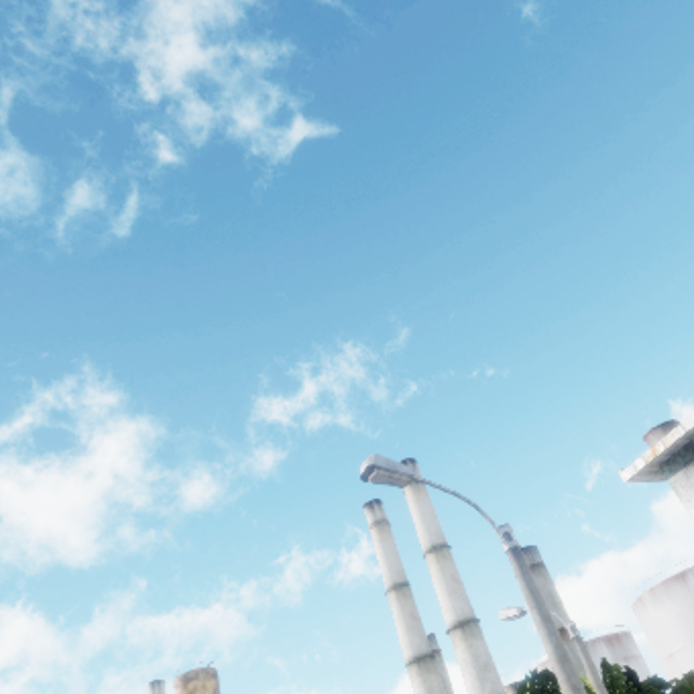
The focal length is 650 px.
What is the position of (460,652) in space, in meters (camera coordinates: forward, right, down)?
(48.28, 8.72, 22.74)

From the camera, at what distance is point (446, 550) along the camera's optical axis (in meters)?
53.2

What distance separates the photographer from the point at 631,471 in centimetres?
1339

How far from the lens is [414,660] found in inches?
2107

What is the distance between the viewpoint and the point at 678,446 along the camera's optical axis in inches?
506

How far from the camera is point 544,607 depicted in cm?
1015

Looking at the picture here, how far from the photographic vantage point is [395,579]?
58008 millimetres

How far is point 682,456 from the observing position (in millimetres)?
12847

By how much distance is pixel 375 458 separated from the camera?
421 inches

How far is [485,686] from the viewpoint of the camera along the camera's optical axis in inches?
1820
